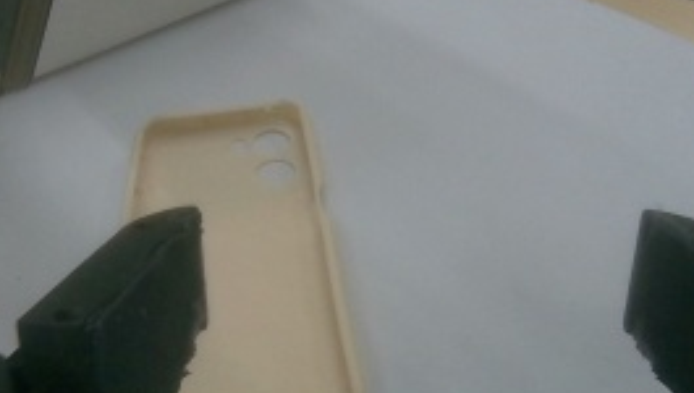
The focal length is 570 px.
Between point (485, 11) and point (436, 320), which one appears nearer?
point (436, 320)

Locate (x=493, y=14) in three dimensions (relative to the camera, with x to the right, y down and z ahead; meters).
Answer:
(0.092, -0.114, 0.352)

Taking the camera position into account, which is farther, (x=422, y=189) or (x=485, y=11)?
(x=485, y=11)

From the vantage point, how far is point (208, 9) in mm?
353

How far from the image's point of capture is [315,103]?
0.30m

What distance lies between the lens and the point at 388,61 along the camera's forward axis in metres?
0.32

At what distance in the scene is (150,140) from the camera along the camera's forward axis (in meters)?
0.28

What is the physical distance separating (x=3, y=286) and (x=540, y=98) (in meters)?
0.26

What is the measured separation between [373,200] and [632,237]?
0.11 metres

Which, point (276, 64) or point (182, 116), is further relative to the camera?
point (276, 64)

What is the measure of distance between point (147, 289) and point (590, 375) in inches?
6.54

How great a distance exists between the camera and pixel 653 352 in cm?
9.2

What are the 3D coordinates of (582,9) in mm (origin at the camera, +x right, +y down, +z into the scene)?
(149, -119, 355)

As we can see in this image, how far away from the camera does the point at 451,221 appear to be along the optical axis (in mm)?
240

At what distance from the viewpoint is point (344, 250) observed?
0.760 feet

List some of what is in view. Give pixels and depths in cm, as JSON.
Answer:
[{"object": "empty case", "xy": [247, 279], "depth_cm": 22.1}]

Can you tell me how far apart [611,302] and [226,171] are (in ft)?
0.56

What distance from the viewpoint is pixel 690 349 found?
0.08 m
